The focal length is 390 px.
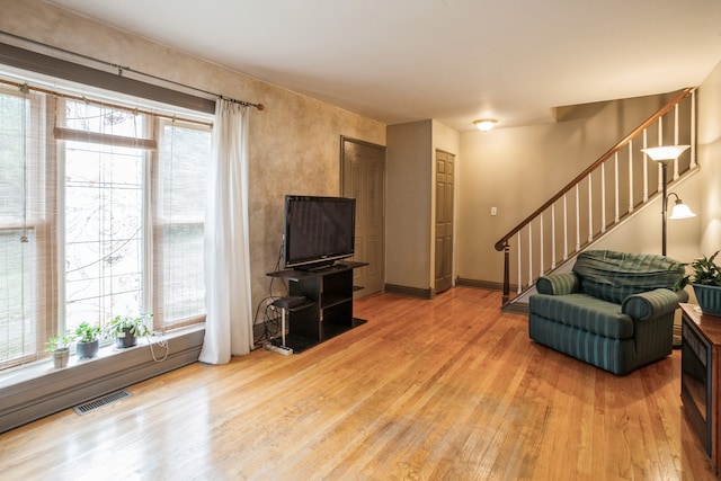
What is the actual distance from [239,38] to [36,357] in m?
2.55

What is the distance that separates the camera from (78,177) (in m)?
2.58

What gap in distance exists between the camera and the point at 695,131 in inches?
158

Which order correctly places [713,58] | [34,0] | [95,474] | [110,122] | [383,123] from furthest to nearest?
1. [383,123]
2. [713,58]
3. [110,122]
4. [34,0]
5. [95,474]

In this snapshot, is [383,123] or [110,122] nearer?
[110,122]

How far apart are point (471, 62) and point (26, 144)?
10.7 feet

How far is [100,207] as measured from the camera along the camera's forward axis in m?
2.71

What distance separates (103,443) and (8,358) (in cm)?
84

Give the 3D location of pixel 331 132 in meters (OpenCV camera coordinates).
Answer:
(-0.35, -1.32, 4.71)

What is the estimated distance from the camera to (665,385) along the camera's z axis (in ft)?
9.36

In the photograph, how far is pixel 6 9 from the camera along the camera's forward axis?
218 centimetres

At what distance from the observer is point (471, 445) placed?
214 cm

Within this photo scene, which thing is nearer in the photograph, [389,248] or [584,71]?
[584,71]

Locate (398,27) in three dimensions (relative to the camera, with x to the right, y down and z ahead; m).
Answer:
(0.26, -1.47, 2.68)

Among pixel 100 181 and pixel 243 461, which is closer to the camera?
pixel 243 461

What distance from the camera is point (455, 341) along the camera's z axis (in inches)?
150

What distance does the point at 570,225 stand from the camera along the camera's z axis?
18.0ft

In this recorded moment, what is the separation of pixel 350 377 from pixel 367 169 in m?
3.22

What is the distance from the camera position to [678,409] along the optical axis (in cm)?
251

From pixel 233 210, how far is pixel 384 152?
3.07 m

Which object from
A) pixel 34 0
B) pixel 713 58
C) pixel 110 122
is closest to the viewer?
pixel 34 0

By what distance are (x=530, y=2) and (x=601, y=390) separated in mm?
2652

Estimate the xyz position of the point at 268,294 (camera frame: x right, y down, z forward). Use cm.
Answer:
(-92, 54, 390)
